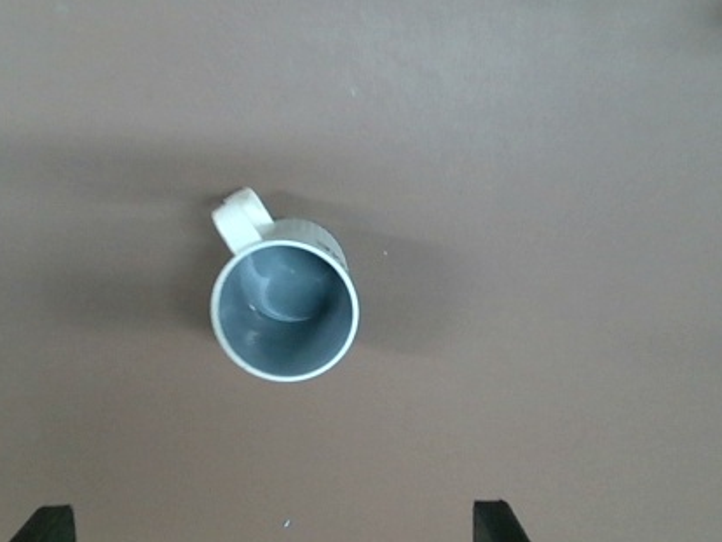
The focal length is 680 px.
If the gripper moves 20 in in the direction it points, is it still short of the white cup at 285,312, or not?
no
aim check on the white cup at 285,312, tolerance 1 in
yes
